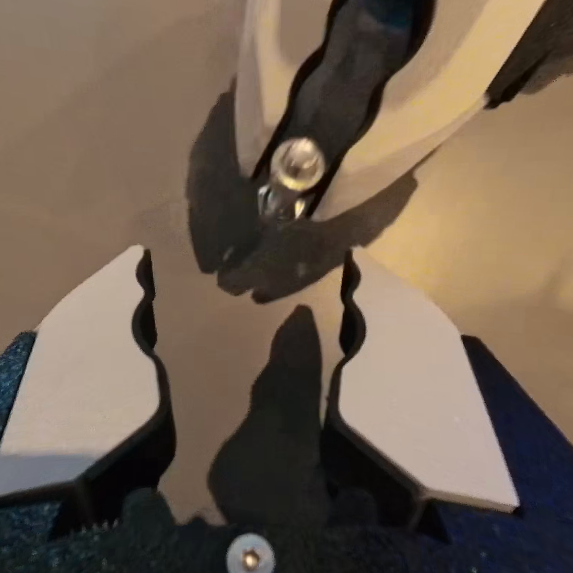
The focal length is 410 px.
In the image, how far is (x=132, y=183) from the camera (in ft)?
0.61

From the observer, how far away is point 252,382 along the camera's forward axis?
0.563ft

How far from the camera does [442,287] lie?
0.19m

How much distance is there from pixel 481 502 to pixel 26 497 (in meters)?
0.07

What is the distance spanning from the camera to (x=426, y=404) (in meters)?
0.08

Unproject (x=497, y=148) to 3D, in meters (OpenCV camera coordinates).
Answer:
(0.099, -0.067, 0.205)

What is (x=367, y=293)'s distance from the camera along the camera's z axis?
0.11 meters

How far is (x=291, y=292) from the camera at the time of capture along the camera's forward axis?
0.596ft

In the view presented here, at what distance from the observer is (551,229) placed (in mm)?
197

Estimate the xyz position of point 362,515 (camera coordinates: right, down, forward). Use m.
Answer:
(0.010, 0.032, 0.060)

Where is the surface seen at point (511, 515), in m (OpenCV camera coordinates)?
(0.032, 0.033, 0.063)

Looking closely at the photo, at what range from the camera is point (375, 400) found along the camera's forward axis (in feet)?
0.26

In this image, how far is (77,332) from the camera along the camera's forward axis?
8.6cm
